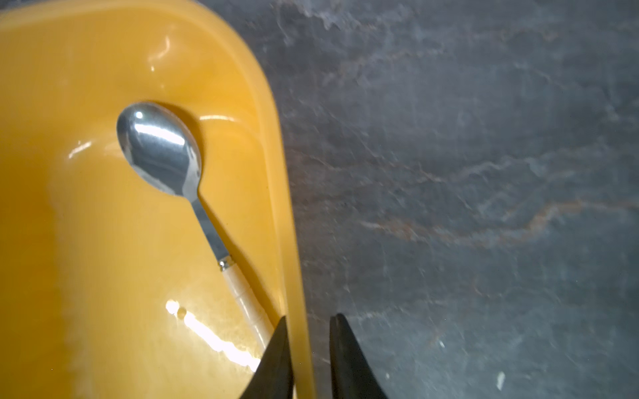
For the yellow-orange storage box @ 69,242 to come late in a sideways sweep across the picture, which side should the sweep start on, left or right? right
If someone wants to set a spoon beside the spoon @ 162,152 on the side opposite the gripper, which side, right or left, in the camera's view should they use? left
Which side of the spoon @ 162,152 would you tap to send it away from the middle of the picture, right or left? right
